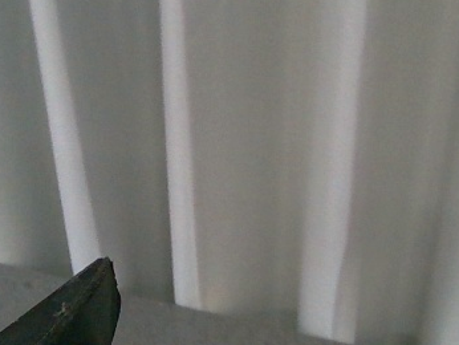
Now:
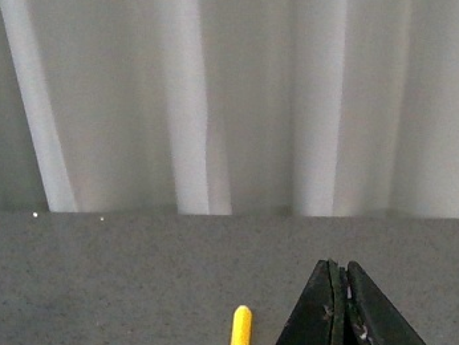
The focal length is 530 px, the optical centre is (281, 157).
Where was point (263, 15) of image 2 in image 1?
[418, 148]
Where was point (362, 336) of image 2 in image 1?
on the gripper
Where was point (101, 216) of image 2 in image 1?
[222, 320]
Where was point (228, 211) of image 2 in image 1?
[351, 339]
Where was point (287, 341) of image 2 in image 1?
on the gripper
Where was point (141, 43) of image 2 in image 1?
[288, 157]
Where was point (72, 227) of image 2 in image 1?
[193, 327]
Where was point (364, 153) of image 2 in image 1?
out of view
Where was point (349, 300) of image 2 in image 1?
on the gripper
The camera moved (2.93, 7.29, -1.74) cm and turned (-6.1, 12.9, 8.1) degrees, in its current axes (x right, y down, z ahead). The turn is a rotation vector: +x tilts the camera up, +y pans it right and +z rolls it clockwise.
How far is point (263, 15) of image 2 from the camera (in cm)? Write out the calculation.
Match in image 1: (418, 148)
Lens distortion: small
Corrected for the turn = (418, 148) rotated by (6.1, -12.9, -8.1) degrees = (290, 82)
Disparity in y = 82 - 15 = 67 px
Pixels from centre = 82 - 157 = -75 px
Depth = (focal length · move down - pixels from centre · move ahead) / disparity = (530 · 7.29 - (-75) · (-1.74)) / 67 = (3863.7 - 130.5) / 67 = 3733.2 / 67 = 55.7 cm
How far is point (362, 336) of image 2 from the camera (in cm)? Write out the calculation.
Match in image 1: it moves with the camera, so can't triangulate
Estimated depth ≈ 7.7 cm
